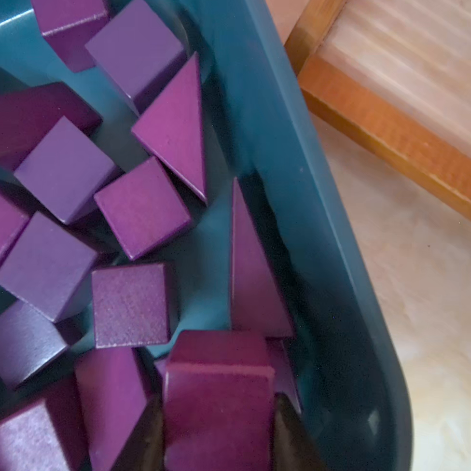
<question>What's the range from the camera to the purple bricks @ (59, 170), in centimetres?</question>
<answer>That's 13.1 cm.</answer>
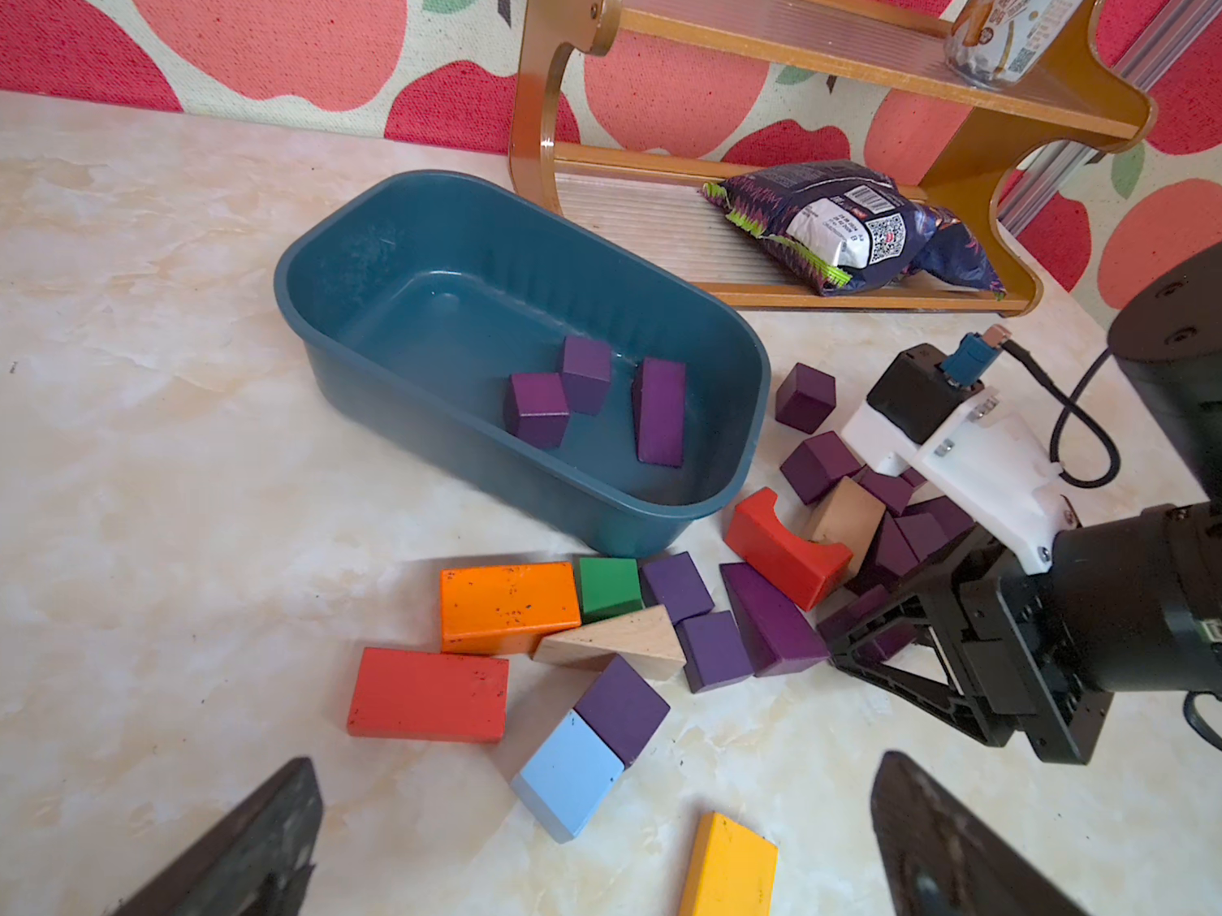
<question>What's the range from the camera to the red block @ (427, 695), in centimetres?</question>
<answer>That's 21.8 cm.</answer>
